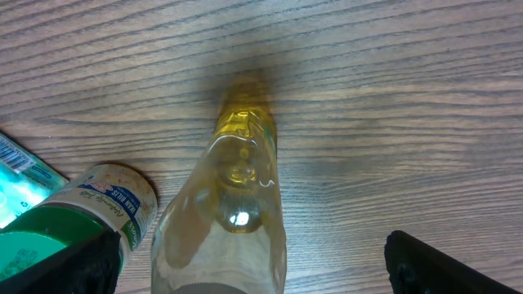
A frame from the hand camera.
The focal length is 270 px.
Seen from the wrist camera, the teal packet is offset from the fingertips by 16.8 cm to the left.
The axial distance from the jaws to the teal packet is 9.1 cm.
